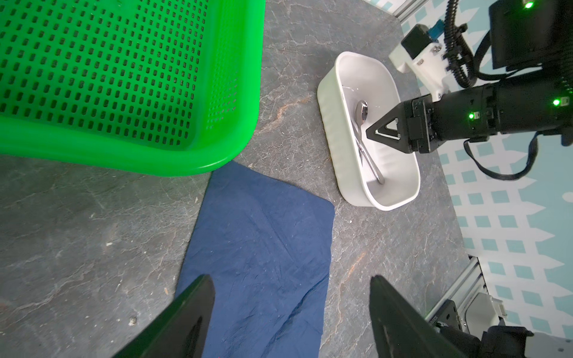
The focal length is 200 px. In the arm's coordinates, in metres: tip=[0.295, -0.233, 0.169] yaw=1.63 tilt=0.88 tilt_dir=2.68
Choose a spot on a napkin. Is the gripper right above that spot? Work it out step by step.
Napkin: at (263, 223)
Where the gripper would land: (215, 256)
Gap right in the picture ≈ 0.056 m
Gap up in the picture ≈ 0.035 m
Picture right, in the arm's axes = (cos(yaw), sin(yaw)) = (cos(1.63), sin(1.63)) = (-0.059, 0.998)
Picture up, in the arm's axes = (-sin(yaw), cos(yaw)) = (-0.998, -0.059)
Move = gap right * picture right + gap up * picture up = 0.056 * (-0.059, 0.998) + 0.035 * (-0.998, -0.059) = (-0.038, 0.054) m
Goal = tip + move = (0.295, -0.233) + (-0.038, 0.054) = (0.257, -0.179) m
Length of the move = sqrt((-0.038)^2 + 0.054^2) = 0.066 m
Lined up (within 0.02 m)? 0.066 >= 0.02, so no
